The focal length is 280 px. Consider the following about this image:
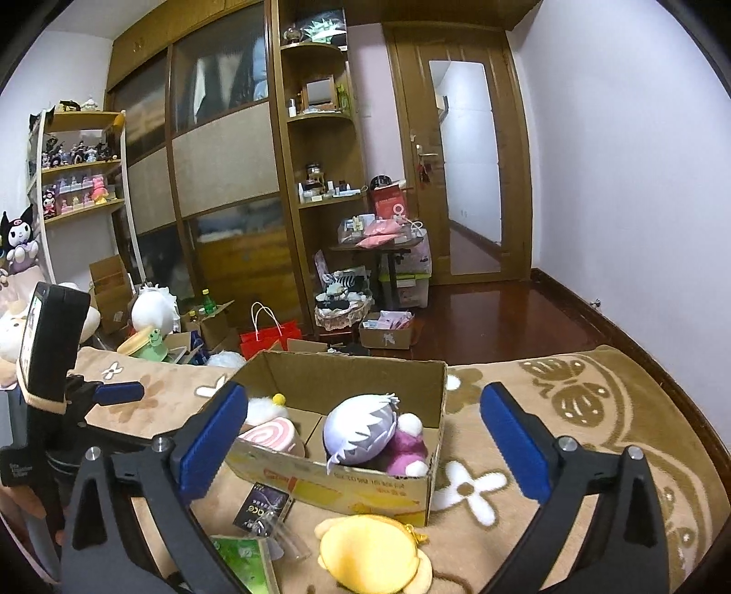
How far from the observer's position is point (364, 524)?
0.19 metres

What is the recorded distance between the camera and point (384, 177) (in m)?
1.61

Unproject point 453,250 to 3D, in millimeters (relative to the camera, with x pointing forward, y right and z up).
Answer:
(1915, 635, 380)

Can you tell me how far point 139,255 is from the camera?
136.2 cm

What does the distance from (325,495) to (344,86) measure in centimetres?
164.7

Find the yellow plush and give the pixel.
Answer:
[370, 553]

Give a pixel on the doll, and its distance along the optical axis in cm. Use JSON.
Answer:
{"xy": [361, 425], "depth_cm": 18.2}

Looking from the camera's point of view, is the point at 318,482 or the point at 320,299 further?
the point at 320,299

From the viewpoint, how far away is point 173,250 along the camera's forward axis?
1.48 meters

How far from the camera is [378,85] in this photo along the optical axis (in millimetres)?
1455

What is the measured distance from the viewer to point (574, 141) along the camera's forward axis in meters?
1.05

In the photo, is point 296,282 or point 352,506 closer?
point 352,506

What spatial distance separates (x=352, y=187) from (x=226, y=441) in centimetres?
150.3

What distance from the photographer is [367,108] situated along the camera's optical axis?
1.53 meters

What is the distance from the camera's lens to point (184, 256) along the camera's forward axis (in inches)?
53.80

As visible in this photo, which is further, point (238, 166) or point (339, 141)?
point (339, 141)

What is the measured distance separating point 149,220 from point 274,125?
999 millimetres

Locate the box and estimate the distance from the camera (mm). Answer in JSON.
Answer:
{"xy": [347, 485], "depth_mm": 195}

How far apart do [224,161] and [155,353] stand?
3.197 feet

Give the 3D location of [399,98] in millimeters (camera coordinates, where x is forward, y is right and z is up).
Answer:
(1474, 225, 1338)
